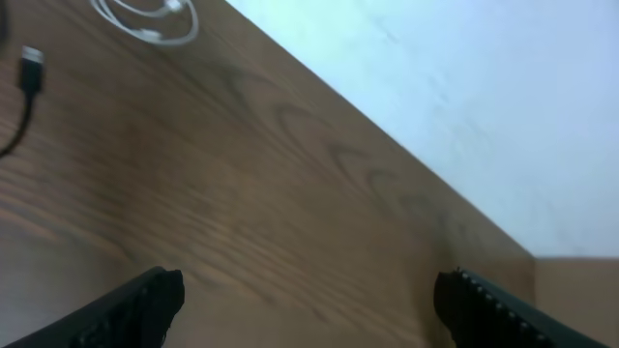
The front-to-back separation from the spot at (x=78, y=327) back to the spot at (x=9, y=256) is 19.6cm.
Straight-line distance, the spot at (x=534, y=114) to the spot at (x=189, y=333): 55.5cm.
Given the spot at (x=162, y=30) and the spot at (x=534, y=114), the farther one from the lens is the spot at (x=534, y=114).
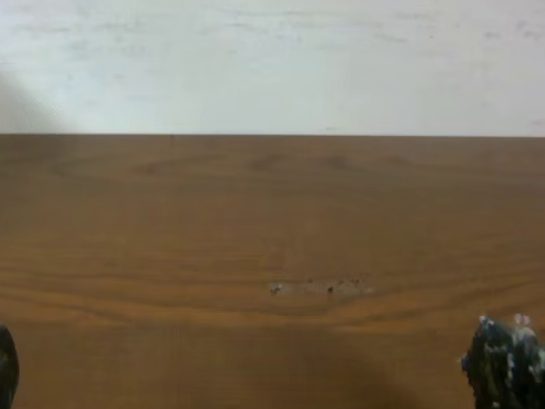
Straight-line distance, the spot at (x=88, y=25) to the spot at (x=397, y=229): 42.9cm.
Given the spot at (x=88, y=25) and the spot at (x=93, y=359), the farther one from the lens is the spot at (x=88, y=25).
